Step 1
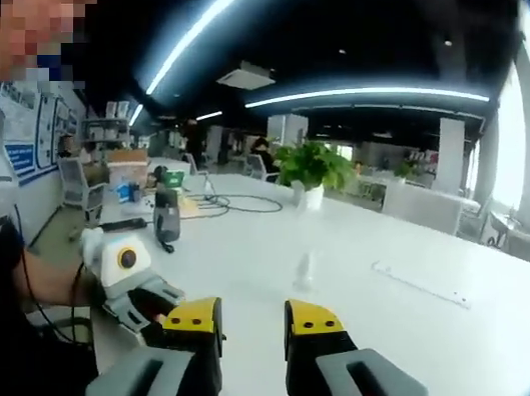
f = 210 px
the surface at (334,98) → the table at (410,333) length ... 4.948 meters.
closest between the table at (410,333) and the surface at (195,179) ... The table at (410,333).
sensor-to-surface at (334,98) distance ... 4.294 meters.
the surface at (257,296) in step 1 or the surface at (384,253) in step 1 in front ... The surface at (257,296) in step 1.
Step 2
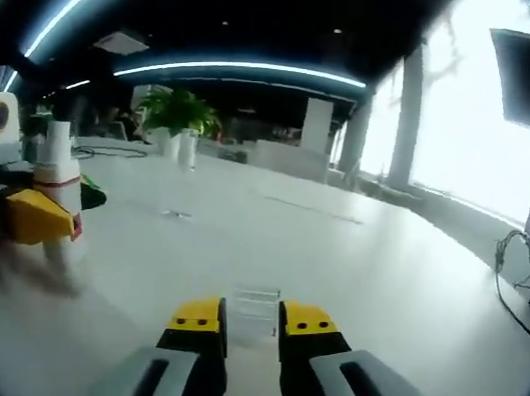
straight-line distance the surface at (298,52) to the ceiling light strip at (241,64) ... 1.215 meters.
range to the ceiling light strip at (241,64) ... 3.563 meters.
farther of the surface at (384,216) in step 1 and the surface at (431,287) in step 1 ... The surface at (384,216) in step 1.
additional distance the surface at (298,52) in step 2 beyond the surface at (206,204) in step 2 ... 2.594 meters.
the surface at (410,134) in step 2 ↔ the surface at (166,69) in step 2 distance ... 4.796 meters.
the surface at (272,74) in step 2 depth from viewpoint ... 4.011 meters.
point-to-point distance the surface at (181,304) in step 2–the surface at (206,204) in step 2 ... 0.255 meters.
